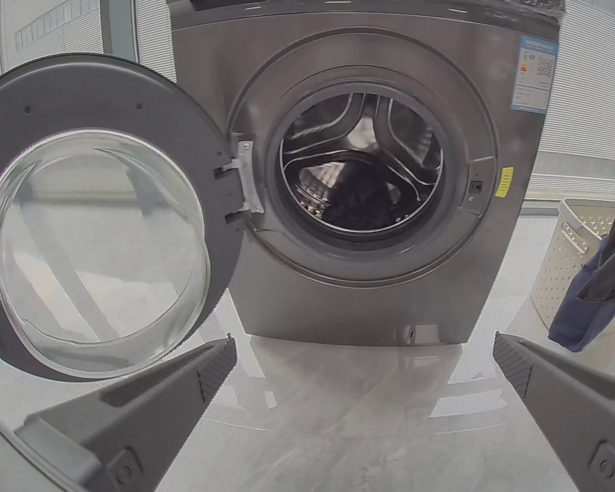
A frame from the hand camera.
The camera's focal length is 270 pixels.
Roughly how far is the machine located at (371, 115) from the drum located at (361, 193) in the actual scene? A rough figure will do.
It's about 20 centimetres.

i need the depth for the drum located at (361, 193)
A rough figure will do.
Around 61 centimetres.

Give me the range from the camera to the point at (334, 198). A rough figure will do.
65 centimetres or so.

What's farther from the viewpoint: the point at (132, 192) or the point at (327, 235)?
The point at (327, 235) sits farther back.

